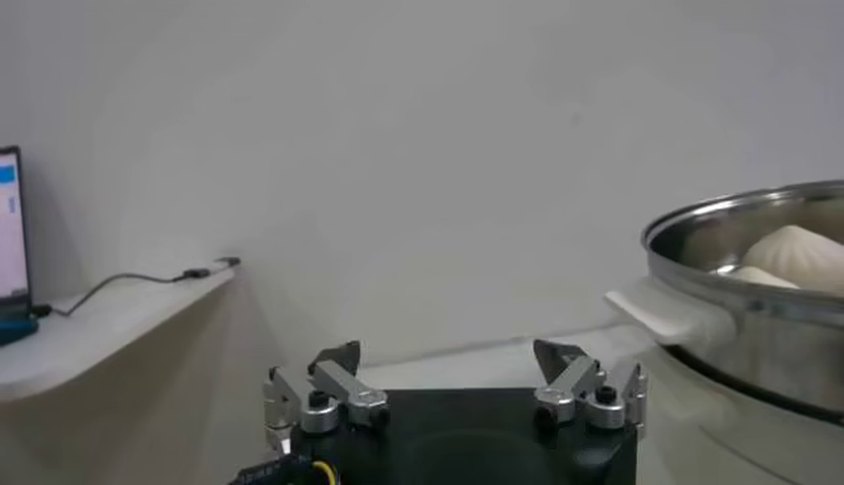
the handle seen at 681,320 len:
8.4 centimetres
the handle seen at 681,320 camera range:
26.9 centimetres
